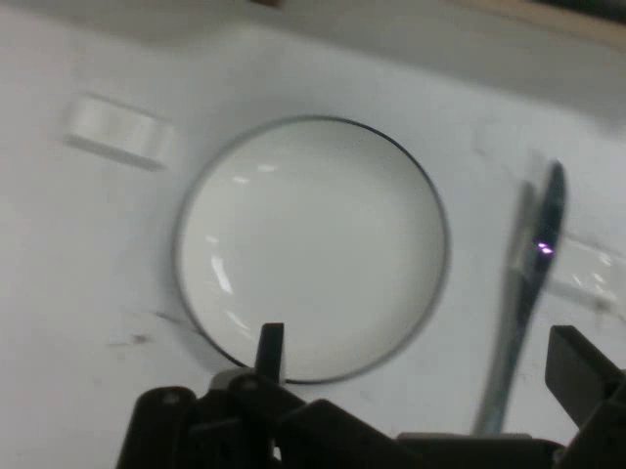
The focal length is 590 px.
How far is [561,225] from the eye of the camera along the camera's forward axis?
16.53 inches

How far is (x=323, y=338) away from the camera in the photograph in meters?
0.42

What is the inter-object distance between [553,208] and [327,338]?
0.18 meters

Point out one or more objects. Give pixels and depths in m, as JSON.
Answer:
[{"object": "white plate", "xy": [311, 245], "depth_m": 0.427}, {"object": "knife", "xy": [523, 304], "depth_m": 0.413}]

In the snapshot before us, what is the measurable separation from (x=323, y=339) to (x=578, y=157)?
22.5 centimetres

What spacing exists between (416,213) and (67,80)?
281mm

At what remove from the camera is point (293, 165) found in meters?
0.43

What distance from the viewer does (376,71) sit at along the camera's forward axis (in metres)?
0.45

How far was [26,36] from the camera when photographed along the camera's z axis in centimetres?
45.9

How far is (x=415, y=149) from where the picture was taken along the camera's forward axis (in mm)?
436

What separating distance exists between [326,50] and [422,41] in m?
0.07

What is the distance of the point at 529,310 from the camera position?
1.351 ft

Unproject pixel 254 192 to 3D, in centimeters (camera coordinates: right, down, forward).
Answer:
(-4.3, -3.0, 43.0)

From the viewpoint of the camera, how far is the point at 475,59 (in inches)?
17.41

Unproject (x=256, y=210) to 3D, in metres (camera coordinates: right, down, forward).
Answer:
(-0.041, -0.017, 0.429)
